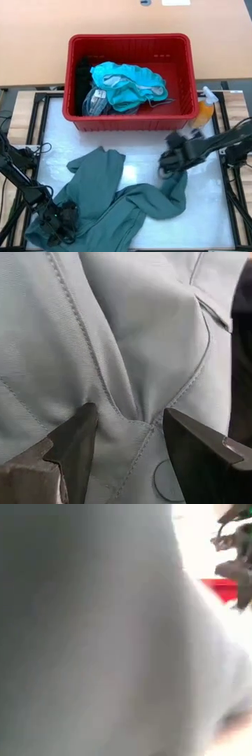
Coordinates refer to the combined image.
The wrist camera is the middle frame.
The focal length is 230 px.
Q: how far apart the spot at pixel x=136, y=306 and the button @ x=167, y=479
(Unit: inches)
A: 3.3 in
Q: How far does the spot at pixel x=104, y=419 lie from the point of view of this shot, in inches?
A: 4.0 in
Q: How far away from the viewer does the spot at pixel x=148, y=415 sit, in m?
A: 0.110 m
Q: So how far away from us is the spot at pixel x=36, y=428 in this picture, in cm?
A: 9.6 cm
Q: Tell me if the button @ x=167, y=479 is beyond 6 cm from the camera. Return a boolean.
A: true
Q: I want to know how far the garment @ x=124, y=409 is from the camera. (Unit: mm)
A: 107 mm
